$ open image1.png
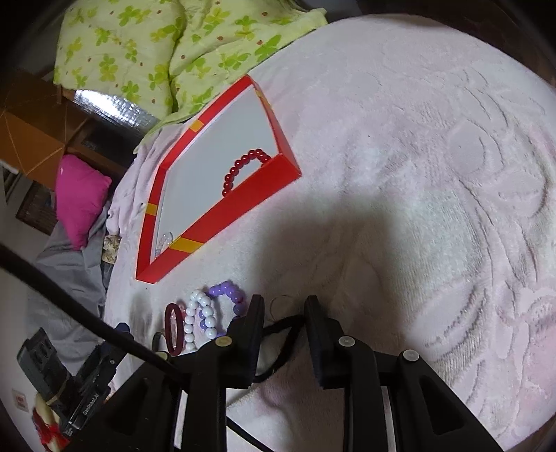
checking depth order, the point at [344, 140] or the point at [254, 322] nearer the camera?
The point at [254, 322].
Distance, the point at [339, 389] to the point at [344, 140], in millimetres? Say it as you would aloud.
One hundred eighty-four millimetres.
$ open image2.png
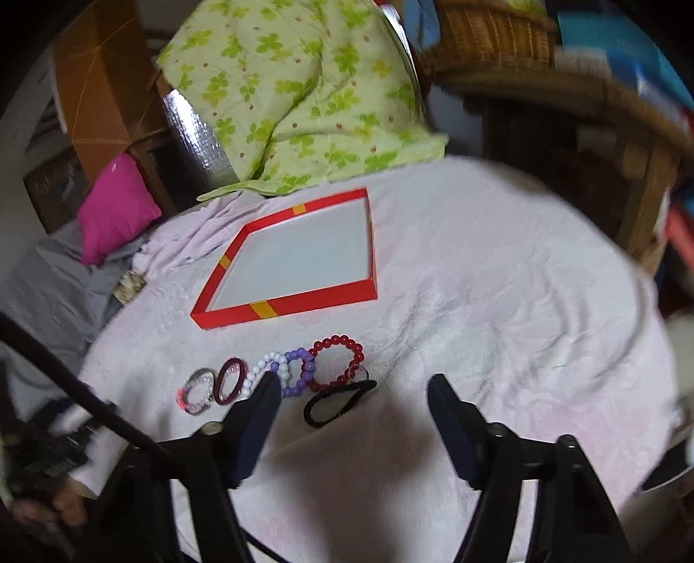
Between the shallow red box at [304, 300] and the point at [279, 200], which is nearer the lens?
The shallow red box at [304, 300].
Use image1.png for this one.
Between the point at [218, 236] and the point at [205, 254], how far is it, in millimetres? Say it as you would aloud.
Twenty-four millimetres.
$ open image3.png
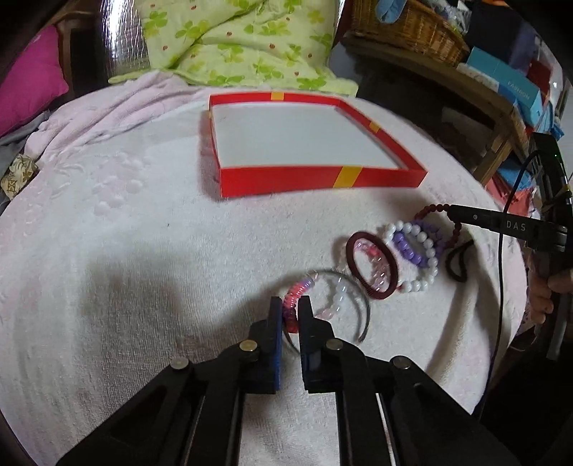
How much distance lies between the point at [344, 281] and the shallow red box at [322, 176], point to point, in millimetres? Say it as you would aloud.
One hundred four millimetres.
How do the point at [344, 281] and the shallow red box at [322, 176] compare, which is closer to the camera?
The point at [344, 281].
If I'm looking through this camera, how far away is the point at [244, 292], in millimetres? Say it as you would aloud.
One hundred forty-six millimetres.
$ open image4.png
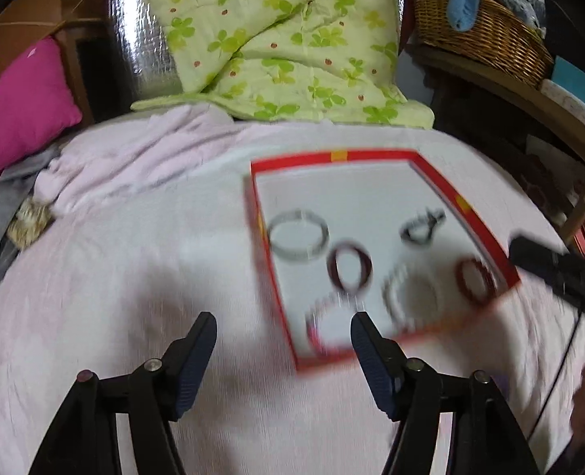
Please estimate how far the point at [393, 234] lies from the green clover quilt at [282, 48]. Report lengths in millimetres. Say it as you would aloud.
Six hundred forty millimetres.
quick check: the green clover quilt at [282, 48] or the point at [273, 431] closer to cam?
The point at [273, 431].
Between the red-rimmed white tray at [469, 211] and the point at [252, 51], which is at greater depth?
The point at [252, 51].
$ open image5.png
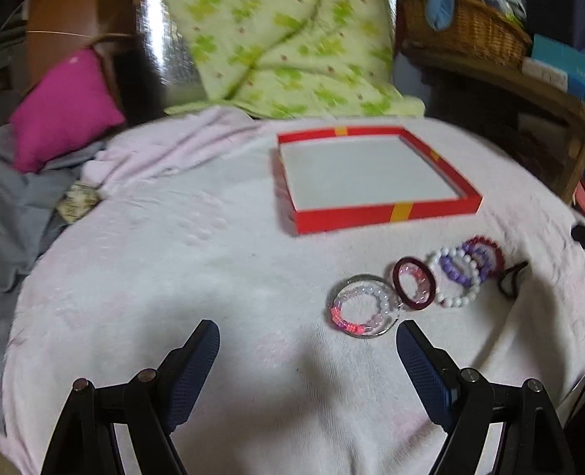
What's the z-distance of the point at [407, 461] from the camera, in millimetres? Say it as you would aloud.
One hundred twenty-one millimetres.
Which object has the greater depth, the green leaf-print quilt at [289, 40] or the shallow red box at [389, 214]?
The green leaf-print quilt.
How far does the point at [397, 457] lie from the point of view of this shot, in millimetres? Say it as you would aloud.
One hundred twenty-five millimetres.
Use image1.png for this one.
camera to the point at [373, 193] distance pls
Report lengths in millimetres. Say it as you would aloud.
One hundred twenty-nine millimetres.
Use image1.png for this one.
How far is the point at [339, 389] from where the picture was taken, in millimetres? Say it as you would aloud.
One hundred millimetres.
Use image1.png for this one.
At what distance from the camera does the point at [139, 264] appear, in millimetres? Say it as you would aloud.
Two hundred seventy millimetres.
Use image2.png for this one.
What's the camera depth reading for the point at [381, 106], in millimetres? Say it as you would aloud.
Six hundred ninety-nine millimetres.
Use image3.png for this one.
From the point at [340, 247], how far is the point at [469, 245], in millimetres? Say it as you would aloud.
One hundred eighty-one millimetres.
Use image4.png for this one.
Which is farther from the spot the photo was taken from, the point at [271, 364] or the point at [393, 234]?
The point at [393, 234].
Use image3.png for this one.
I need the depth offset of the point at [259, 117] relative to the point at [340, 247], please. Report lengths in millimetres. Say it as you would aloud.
One hundred twenty-nine millimetres.
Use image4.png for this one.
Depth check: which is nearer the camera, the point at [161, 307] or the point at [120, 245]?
The point at [161, 307].
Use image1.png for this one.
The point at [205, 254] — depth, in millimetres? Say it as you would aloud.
Two hundred twelve millimetres.
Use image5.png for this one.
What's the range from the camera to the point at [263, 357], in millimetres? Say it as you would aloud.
One hundred ninety-eight millimetres.
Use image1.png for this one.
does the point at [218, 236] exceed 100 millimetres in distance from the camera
Yes.
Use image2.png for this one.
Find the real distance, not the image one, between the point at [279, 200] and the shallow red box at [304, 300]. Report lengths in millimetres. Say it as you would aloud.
Four hundred ninety-four millimetres.
